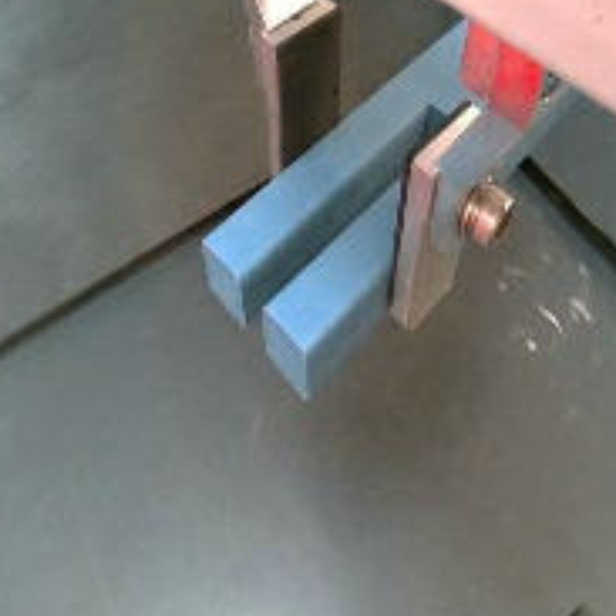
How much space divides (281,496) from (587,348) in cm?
14.5

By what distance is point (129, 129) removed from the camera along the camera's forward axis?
25.8cm

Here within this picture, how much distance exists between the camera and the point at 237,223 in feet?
0.433

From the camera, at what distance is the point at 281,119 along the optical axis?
13.7cm

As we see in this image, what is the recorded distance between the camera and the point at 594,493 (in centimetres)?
20.3

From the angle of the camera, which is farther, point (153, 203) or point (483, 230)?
point (153, 203)

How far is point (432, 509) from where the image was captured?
0.673 feet

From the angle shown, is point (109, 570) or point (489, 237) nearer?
point (489, 237)

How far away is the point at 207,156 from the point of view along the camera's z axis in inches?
10.70

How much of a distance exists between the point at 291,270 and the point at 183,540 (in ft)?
0.374

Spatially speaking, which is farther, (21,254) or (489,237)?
(21,254)

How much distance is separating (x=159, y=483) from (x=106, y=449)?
2.8 centimetres

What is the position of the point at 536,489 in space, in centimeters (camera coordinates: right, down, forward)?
(9.2, 5.5, 20.6)

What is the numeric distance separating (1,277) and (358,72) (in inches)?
7.74

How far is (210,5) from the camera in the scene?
0.868 feet

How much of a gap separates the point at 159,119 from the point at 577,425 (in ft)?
0.718

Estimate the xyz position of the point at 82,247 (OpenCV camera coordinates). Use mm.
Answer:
(-108, -22, 256)

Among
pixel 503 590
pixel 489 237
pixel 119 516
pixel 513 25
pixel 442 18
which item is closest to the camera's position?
pixel 513 25

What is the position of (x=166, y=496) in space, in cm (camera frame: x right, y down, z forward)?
(-5.8, 5.8, 21.6)

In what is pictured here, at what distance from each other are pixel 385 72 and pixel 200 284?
5.44 inches

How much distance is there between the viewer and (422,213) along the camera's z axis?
10.8cm

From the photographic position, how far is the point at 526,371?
0.230 meters

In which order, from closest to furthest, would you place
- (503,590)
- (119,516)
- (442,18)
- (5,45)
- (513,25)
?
(513,25)
(503,590)
(119,516)
(5,45)
(442,18)
